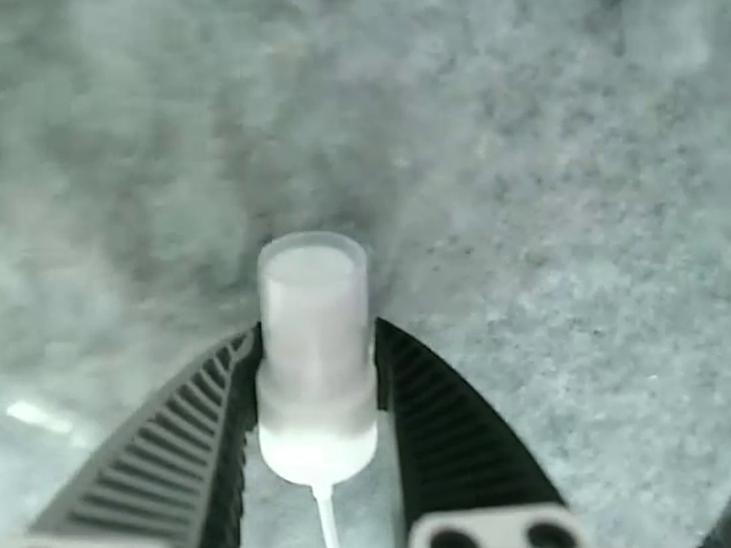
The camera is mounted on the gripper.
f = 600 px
The depth at pixel (579,105) is 11.0 cm.
The distance from the camera to pixel (247,73) is 10.1 cm.
Subtracting the depth of pixel (9,231) from that of pixel (8,450) gives 3.0 cm.
distance from pixel (247,73) to pixel (472,350) is roughly 7.8 cm
Pixel (472,350) sits 13.9 cm from the camera.
Pixel (9,231) and pixel (579,105) are 10.9 cm apart.
